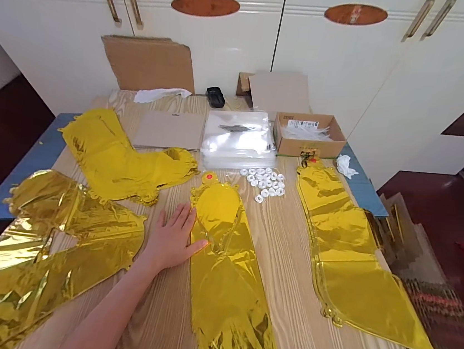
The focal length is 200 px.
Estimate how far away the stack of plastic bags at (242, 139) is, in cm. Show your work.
Edge pixels: (200, 150), (275, 150)
Physical size ≈ 23.5 cm
Apparent size = 275 - 200 = 75 px
Depth = focal length × physical size / apparent size = 200 × 23.5 / 75 = 62.7 cm
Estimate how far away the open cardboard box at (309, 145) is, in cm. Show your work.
Edge pixels: (273, 134), (345, 138)
Physical size ≈ 22.3 cm
Apparent size = √((345 - 273)² + (138 - 134)²) = 72 px
Depth = focal length × physical size / apparent size = 200 × 22.3 / 72 = 61.9 cm
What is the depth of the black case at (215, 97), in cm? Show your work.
Edge pixels: (215, 86), (215, 108)
Physical size ≈ 8.2 cm
Apparent size = 108 - 86 = 22 px
Depth = focal length × physical size / apparent size = 200 × 8.2 / 22 = 74.5 cm
